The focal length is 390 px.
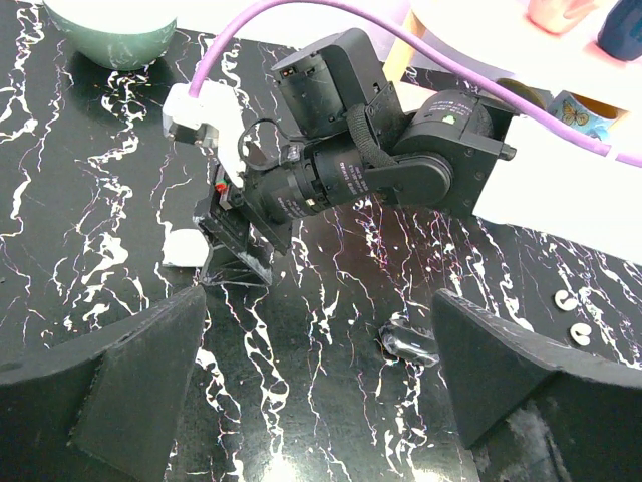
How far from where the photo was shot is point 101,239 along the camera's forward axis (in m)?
0.39

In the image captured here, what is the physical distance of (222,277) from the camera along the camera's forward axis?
377mm

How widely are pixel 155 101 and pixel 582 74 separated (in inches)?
21.44

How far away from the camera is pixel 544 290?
535 mm

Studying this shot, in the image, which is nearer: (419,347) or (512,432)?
(512,432)

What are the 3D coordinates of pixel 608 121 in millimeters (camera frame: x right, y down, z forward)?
(408, -176, 552)

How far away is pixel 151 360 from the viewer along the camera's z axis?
10.2 cm

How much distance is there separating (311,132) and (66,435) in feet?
0.81

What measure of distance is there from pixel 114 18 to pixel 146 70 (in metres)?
0.07

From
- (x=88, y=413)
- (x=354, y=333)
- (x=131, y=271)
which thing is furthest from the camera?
(x=354, y=333)

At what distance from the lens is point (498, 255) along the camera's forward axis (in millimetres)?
545

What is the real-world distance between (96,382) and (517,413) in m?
0.09

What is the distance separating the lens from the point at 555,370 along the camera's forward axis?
0.238ft

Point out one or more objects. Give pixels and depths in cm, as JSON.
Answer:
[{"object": "case", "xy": [183, 248], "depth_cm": 40.2}]

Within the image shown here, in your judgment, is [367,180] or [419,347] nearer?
[367,180]

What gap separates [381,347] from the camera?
41.8cm

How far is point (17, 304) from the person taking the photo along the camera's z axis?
339 millimetres

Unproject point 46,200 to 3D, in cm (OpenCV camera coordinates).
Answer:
(-28.4, -4.6, 39.8)
